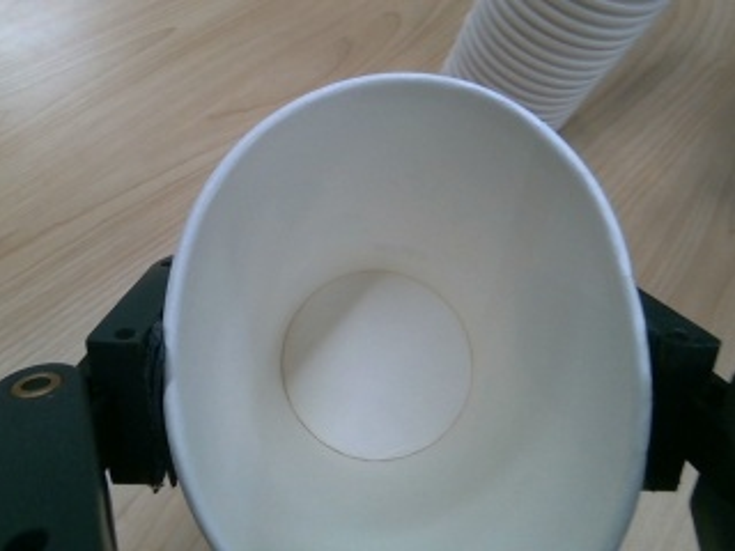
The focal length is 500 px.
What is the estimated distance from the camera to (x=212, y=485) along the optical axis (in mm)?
68

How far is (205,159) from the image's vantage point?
21.9cm

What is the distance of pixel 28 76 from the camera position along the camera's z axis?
0.699 ft

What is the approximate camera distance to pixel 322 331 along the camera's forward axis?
14.1 cm

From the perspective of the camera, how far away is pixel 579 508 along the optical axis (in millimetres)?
75

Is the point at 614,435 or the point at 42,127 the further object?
the point at 42,127

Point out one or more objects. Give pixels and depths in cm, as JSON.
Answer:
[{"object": "cup", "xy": [409, 345], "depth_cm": 13.7}]

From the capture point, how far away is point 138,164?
0.685 ft

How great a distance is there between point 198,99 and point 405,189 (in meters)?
0.17

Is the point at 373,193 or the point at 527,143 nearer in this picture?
the point at 527,143

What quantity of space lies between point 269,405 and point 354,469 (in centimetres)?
2.6

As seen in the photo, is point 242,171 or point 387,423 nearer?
point 242,171

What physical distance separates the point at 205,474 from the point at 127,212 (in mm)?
159

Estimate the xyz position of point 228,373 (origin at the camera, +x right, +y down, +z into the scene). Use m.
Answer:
(-0.025, 0.017, 0.088)

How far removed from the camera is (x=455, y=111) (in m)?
0.08

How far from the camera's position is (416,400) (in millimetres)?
133

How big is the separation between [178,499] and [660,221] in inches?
10.49

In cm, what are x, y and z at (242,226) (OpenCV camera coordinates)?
(-2.2, -0.8, 8.4)
